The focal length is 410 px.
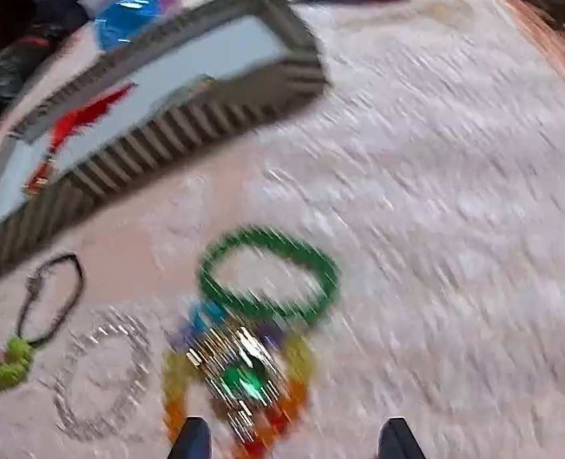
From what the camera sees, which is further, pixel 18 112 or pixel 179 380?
pixel 18 112

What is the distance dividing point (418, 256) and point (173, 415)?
0.401 feet

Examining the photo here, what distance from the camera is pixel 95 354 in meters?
0.19

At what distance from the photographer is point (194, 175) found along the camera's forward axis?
0.25 m

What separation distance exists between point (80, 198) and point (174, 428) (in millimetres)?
188

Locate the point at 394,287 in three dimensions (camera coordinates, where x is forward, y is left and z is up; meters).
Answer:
(0.158, -0.044, -0.022)

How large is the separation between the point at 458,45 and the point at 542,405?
244 millimetres

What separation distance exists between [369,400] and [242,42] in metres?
0.34

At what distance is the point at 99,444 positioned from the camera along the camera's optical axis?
0.518ft

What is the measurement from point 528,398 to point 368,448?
0.06 meters

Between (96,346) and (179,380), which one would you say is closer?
(179,380)

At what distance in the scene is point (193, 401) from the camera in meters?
0.16

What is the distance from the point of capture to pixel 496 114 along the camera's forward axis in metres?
0.20

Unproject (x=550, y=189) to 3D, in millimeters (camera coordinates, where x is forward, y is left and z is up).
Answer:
(160, -122, 25)

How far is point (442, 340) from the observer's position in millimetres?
137

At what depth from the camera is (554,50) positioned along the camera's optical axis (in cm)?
22.6

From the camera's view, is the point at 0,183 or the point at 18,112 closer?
the point at 0,183

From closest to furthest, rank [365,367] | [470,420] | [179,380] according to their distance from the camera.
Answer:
[470,420], [365,367], [179,380]

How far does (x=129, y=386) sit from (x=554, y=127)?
0.25m

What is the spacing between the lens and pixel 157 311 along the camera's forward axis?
0.19 meters

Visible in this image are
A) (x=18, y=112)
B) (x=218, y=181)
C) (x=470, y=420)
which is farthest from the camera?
(x=18, y=112)

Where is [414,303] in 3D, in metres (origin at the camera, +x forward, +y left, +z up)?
(0.151, -0.051, -0.027)

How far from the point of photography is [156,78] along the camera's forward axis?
0.38 meters
